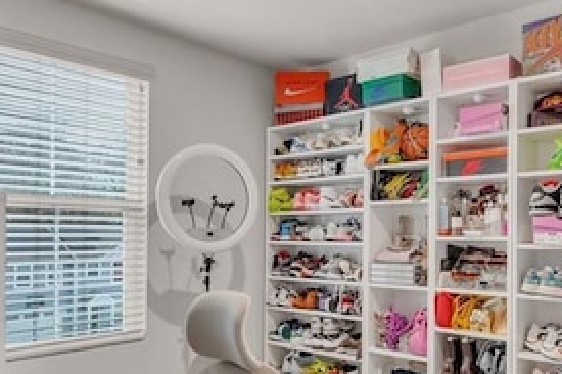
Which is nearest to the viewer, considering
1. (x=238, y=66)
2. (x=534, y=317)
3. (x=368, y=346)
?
(x=534, y=317)

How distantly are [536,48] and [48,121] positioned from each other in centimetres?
248

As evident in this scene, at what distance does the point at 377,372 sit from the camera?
3.17 meters

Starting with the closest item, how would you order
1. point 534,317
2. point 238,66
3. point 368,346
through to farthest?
point 534,317, point 368,346, point 238,66

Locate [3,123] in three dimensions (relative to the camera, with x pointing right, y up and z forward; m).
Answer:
(-1.34, 0.29, 2.76)

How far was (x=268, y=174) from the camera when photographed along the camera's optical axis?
389 centimetres

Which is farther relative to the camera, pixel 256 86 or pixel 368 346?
pixel 256 86

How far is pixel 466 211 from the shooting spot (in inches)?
115

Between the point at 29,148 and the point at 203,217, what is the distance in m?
1.09

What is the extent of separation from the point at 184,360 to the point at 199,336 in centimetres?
171

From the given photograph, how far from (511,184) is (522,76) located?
542mm

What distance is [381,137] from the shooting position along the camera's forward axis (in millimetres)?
3279

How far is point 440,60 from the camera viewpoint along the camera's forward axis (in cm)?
304

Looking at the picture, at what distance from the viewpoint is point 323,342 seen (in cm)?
339

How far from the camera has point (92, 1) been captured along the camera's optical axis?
295 cm

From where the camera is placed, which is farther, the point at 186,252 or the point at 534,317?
the point at 186,252

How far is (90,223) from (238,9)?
4.63 feet

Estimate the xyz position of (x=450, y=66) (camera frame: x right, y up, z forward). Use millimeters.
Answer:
(967, 668, 3065)

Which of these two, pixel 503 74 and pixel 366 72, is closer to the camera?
pixel 503 74

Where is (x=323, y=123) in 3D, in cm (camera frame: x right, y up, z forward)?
(30, 41, 363)

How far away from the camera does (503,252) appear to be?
2862 mm

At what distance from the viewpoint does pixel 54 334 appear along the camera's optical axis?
2.83 metres

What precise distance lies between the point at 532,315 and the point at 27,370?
2543 mm
